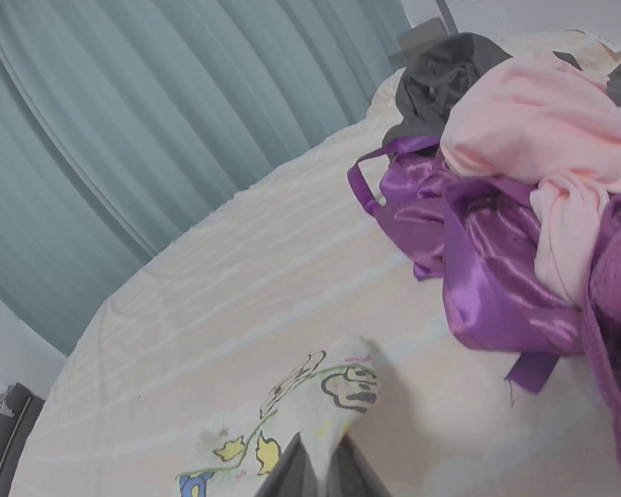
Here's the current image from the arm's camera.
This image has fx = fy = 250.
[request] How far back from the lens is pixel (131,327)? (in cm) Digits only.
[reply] 45.1
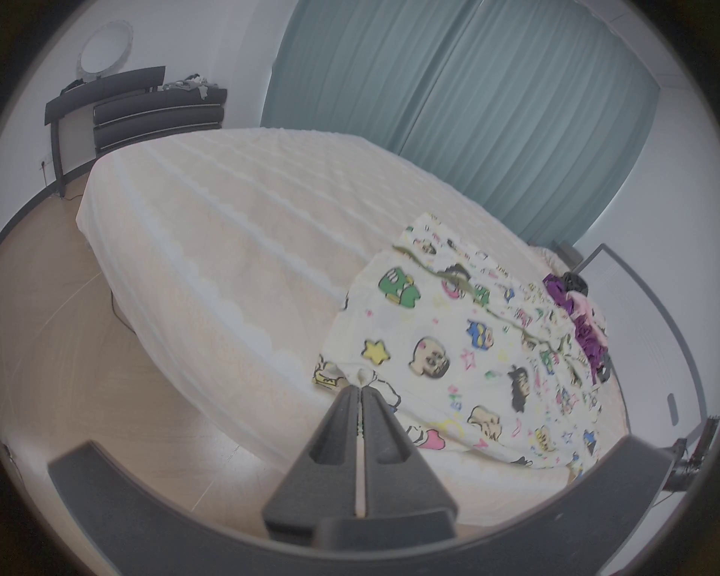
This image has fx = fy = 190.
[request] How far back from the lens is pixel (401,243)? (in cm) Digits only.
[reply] 27.8
